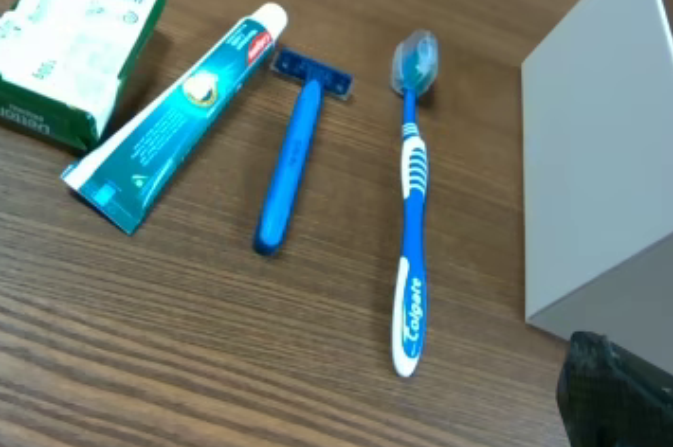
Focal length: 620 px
Operator: What's the remaining forward stroke to the blue razor at [325, 78]?
Robot: 22.5 cm
Operator: To grab the blue razor at [325, 78], do I steer left or right?
Robot: Right
